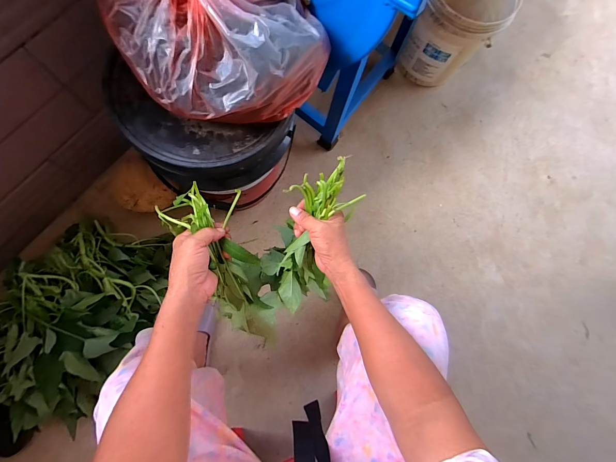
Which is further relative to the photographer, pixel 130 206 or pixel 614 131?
pixel 614 131

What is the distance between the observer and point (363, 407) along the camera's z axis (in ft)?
1.381

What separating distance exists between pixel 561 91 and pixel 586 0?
0.419 meters

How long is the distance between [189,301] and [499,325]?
89.8 centimetres

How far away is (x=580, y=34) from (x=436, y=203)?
876 millimetres

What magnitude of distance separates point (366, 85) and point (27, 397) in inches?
43.88

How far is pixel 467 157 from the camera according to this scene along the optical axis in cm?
96.9

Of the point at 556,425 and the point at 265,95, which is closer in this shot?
the point at 265,95

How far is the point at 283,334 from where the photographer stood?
81.0 centimetres

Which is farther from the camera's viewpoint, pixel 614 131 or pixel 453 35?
pixel 614 131

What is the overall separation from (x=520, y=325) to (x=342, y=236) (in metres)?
0.794

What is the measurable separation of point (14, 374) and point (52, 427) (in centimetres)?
27.1

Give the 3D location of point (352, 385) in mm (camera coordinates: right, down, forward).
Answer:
(67, 230, 436)

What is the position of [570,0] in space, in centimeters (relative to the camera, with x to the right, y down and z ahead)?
(100.1, -87.7, 111.6)

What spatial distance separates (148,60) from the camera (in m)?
0.386

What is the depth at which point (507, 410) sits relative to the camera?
81.7 centimetres

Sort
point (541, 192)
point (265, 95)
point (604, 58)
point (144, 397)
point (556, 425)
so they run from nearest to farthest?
point (144, 397) → point (265, 95) → point (556, 425) → point (541, 192) → point (604, 58)

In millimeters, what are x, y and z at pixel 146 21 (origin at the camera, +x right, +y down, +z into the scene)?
(-208, -270, 377)

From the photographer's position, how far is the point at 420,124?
3.168ft

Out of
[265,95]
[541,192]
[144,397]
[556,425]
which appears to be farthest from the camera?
[541,192]

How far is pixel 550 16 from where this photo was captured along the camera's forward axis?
103.8cm

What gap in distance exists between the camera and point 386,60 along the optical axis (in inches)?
34.40

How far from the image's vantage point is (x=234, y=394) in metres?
0.759
